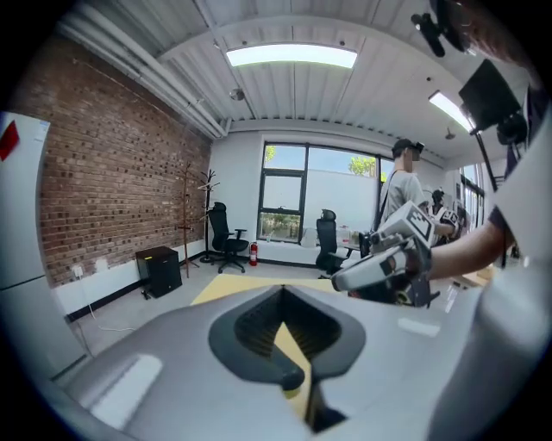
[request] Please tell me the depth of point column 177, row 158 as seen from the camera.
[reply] Around 1.64 metres
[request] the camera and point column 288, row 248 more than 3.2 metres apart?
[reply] No
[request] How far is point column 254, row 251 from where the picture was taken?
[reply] Around 2.32 metres
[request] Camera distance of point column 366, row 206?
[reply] Around 2.45 metres
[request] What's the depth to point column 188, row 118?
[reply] Around 1.57 metres
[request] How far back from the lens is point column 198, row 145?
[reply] Around 2.04 metres
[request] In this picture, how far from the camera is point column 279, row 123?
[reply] Around 2.16 metres
